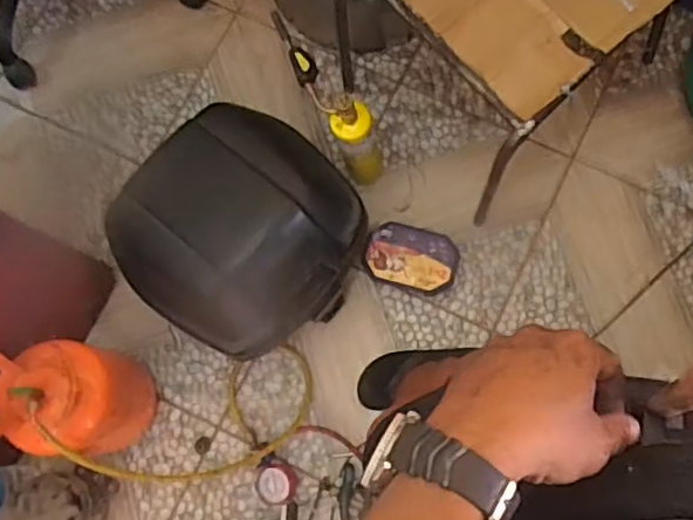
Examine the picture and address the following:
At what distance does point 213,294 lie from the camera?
3.878 ft

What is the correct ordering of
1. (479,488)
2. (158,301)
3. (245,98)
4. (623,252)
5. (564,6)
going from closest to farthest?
(479,488), (564,6), (158,301), (623,252), (245,98)

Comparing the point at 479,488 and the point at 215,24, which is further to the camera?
the point at 215,24

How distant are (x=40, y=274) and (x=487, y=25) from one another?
80.5cm

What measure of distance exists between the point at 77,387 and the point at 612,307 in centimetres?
95.2

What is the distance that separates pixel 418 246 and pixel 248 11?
0.665 m

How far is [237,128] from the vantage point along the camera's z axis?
1.200 metres

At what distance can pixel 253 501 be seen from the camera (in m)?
1.336

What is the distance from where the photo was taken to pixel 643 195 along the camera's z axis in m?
1.370

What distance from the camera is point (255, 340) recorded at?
3.980 ft

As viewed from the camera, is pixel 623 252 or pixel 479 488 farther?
pixel 623 252

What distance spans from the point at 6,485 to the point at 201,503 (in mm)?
331

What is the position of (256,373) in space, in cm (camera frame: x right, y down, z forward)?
(-16.9, 21.8, 138.7)

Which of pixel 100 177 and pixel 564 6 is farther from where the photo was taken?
pixel 100 177

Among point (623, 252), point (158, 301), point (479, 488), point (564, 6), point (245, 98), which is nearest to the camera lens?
point (479, 488)

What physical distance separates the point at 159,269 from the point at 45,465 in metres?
0.501

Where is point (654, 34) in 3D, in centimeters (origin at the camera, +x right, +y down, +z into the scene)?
(60.4, -44.0, 133.9)

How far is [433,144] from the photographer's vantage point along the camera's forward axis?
4.769 feet

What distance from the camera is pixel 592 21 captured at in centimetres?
106.8

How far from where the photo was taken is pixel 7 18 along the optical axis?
5.149ft

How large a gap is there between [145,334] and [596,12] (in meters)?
0.977

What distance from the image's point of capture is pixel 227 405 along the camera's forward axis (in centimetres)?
138.2

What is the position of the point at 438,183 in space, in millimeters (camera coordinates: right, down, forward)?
(191, -157, 1442)
